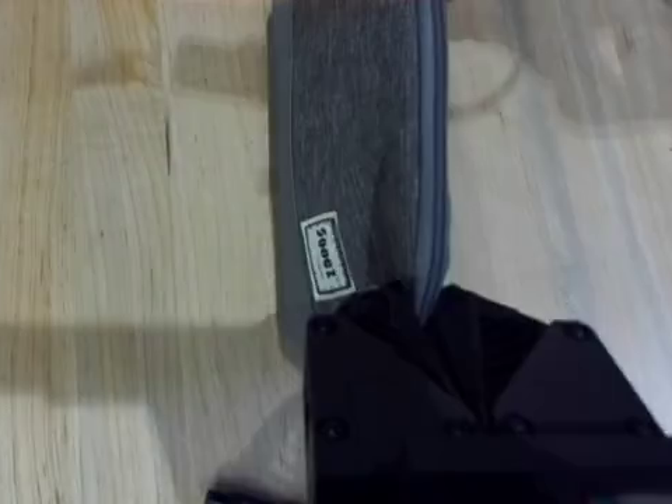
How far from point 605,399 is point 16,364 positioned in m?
0.221

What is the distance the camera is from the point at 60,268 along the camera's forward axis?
227 millimetres

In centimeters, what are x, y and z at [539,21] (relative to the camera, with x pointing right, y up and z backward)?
(14.2, 16.1, -37.2)

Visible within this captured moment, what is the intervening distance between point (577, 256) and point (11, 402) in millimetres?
320

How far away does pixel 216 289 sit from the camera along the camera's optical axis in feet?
0.819

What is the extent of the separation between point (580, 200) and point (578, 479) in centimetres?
29.0

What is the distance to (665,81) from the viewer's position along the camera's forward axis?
39.9 centimetres

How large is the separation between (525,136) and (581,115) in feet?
0.172

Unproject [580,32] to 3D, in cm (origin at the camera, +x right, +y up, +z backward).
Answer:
(17.4, 15.7, -38.2)

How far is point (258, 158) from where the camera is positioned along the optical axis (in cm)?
27.4

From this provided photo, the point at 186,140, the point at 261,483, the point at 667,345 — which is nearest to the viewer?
the point at 261,483

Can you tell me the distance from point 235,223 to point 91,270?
2.89 inches

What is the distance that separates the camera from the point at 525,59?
0.358 m

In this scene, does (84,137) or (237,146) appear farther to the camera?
(237,146)

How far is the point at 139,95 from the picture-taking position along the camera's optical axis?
0.260 m

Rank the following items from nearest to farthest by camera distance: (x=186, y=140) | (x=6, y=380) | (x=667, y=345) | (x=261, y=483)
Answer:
(x=6, y=380) < (x=261, y=483) < (x=186, y=140) < (x=667, y=345)

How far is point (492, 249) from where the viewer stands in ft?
1.019

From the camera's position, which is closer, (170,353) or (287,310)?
(170,353)

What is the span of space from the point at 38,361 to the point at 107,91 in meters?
0.138

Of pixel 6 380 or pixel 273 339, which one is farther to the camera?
pixel 273 339

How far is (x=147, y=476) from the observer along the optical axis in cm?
21.9

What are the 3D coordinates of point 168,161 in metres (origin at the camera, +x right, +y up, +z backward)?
(-0.086, 0.047, -0.257)

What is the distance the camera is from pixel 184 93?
0.269 meters
